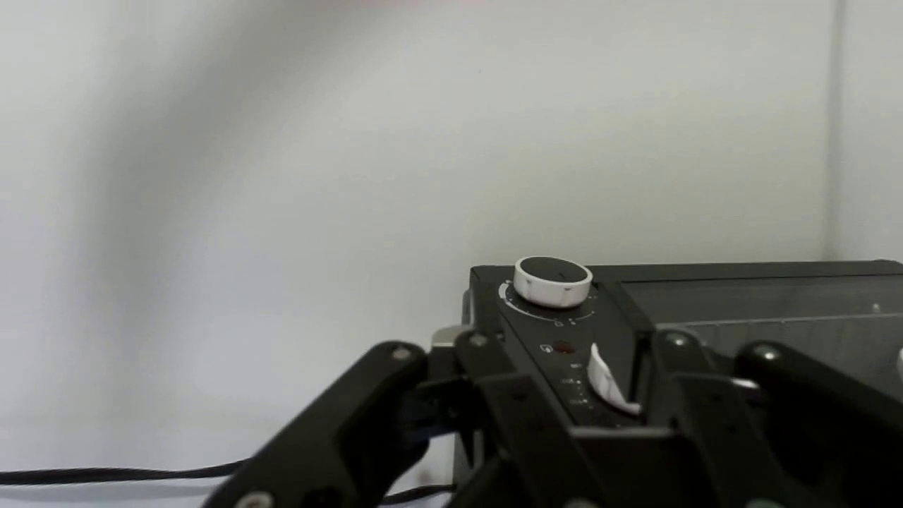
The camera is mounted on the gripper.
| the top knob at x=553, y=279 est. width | 4cm |
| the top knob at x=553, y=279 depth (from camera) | 26cm |
